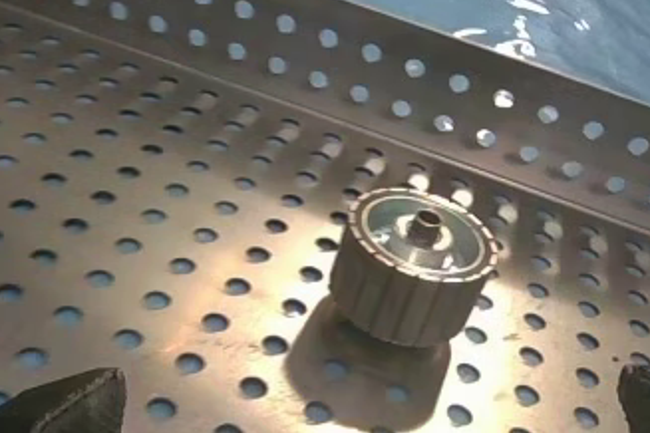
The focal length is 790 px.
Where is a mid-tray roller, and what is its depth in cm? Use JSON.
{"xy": [410, 263], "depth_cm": 17.6}
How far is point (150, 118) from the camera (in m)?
0.249
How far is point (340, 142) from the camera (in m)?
0.259
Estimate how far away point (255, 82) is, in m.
0.271
